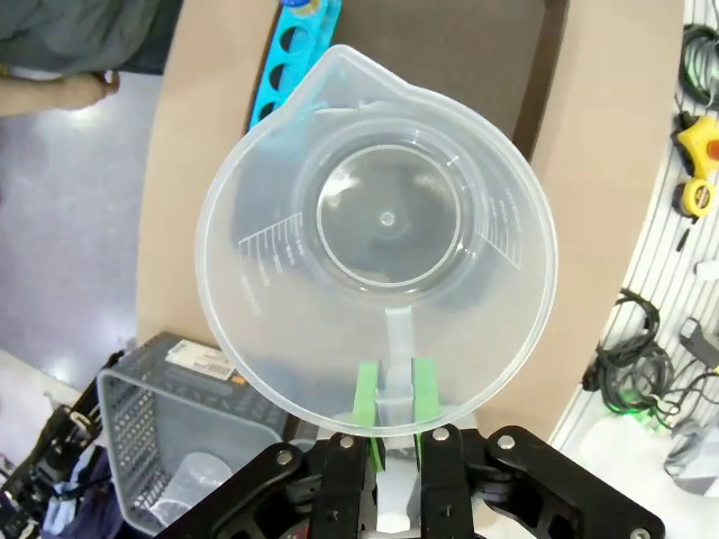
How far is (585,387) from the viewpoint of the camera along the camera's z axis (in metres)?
0.606

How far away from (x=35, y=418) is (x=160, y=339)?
92.95 inches

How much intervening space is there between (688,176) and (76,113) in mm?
1945

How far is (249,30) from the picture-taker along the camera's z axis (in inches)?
14.78

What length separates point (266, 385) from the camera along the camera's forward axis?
10.9 centimetres

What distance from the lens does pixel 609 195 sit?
1.336ft

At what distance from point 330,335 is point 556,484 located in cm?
9.3

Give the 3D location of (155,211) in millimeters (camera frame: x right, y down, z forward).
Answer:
(-250, -78, 446)

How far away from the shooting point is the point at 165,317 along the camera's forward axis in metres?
0.490

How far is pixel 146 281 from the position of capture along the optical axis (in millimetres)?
476

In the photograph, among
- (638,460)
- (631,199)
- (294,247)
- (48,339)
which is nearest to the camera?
(294,247)

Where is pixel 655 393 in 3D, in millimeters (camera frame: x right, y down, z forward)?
(531, 213, 582)

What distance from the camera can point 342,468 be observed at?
0.094 meters

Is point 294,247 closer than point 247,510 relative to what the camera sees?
No

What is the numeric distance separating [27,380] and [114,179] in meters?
1.428

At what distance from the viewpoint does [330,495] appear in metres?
0.085

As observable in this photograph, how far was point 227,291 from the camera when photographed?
0.365 feet

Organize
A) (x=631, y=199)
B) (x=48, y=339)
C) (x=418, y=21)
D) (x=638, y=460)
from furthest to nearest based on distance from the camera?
(x=48, y=339) > (x=638, y=460) > (x=631, y=199) > (x=418, y=21)

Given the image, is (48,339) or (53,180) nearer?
(53,180)

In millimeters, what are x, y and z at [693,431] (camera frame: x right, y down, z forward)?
(740, 348, 642)

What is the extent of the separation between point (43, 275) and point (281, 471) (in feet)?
6.797

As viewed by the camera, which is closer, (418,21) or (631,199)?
(418,21)

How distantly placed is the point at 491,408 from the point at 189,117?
0.517 m
